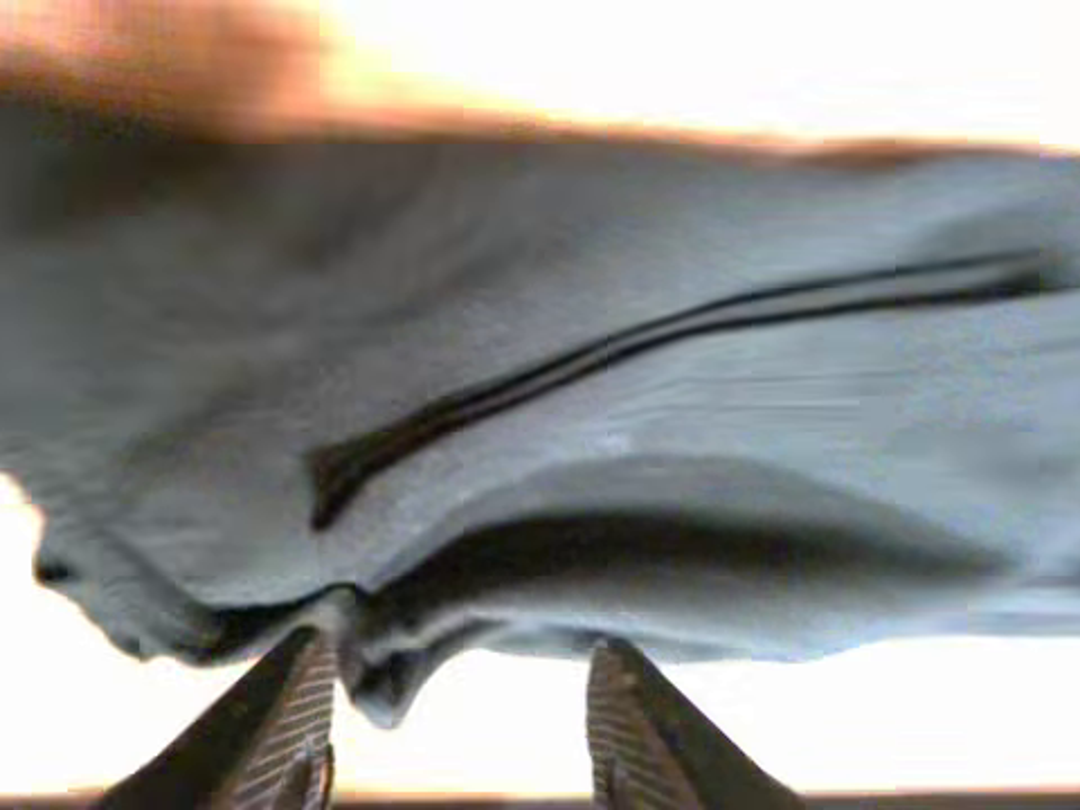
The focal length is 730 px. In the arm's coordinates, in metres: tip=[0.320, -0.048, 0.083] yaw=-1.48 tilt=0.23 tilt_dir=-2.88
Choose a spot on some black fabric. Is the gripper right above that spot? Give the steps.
Black fabric: pixel (840, 473)
Going straight down, the gripper lands at: (448, 309)
Error right in the picture ≈ 0.111 m
Error up in the picture ≈ -0.058 m
Picture right, in the arm's axes = (cos(yaw), sin(yaw)) = (cos(-1.48), sin(-1.48)) = (0.091, -0.996)
Picture up, in the arm's axes = (-sin(yaw), cos(yaw)) = (0.996, 0.091)
Move = error right × picture right + error up × picture up = 0.111 × (0.091, -0.996) + (-0.058) × (0.996, 0.091) = (-0.048, -0.116) m
Target = tip + move = (0.320, -0.048) + (-0.048, -0.116) = (0.272, -0.164) m
Length of the move = √((-0.048)² + (-0.116)²) = 0.126 m
Lined up (within 0.02 m)? 0.126 ≥ 0.02, so no
